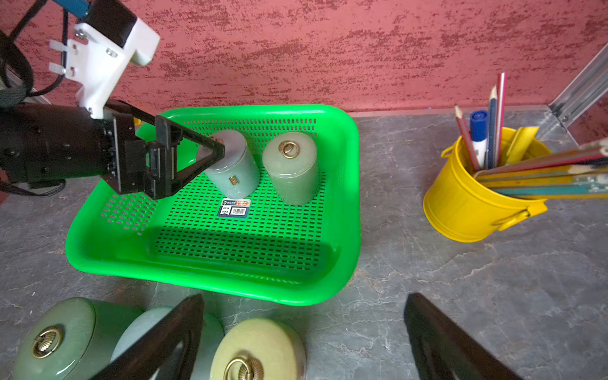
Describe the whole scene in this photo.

A black robot gripper reaches over a green plastic tray that holds two rounded canisters, with more canisters in the foreground. To the right, a yellow bucket full of pencils and other writing tools leans on a grey stone-look surface. A rough pinkish-red wall runs along the back.

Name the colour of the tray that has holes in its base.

Bright green

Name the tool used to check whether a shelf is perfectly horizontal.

A spirit level

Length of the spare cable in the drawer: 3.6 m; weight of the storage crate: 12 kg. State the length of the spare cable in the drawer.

The spare cable in the drawer is 3.6 m long.

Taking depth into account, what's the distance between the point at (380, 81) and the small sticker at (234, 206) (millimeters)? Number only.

363

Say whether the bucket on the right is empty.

No, it is holding pencils and other writing tools.

